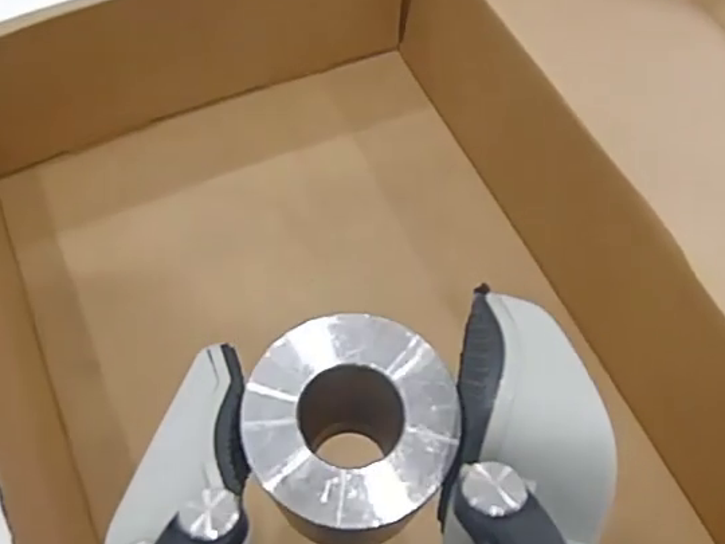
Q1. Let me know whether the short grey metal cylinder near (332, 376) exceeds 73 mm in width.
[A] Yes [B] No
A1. [B] No

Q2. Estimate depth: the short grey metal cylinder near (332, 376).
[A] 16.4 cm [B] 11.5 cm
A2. [B] 11.5 cm

